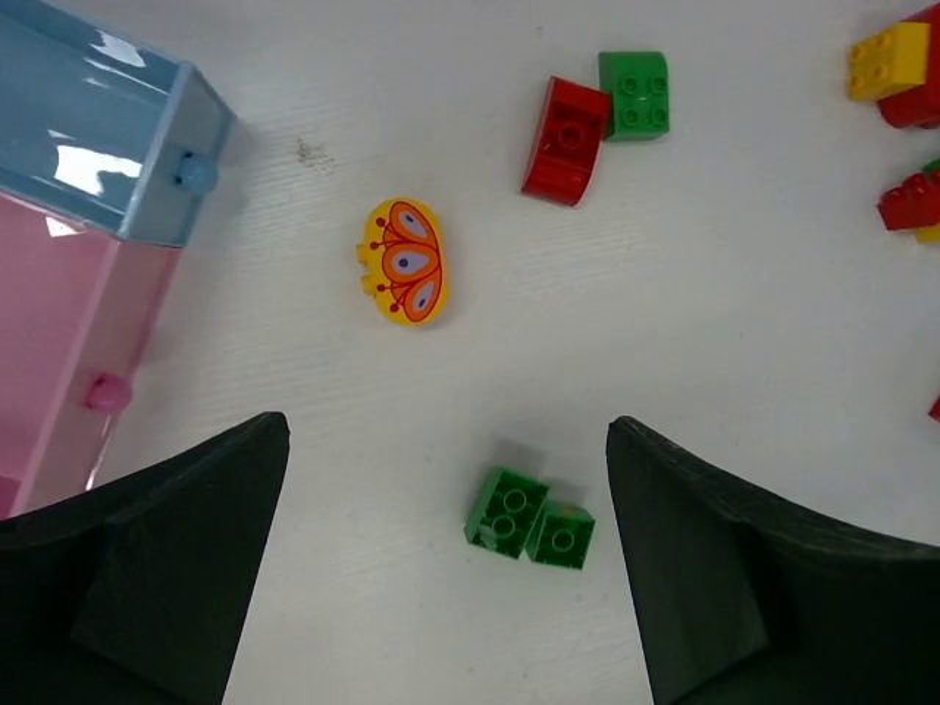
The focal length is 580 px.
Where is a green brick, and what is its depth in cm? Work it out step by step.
Position in the image: (635, 93)
Opposite edges: (633, 52), (633, 140)
Size in pixels = 140 - 52 = 88 px
Actual size ≈ 4.6 cm
Distance from the camera = focal length · actual size / size in pixels = 580 · 4.6 / 88 = 30.3 cm
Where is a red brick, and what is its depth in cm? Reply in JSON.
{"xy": [566, 140], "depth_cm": 30.1}
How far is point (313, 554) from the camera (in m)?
0.33
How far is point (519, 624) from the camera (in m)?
0.35
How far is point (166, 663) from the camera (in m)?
0.09
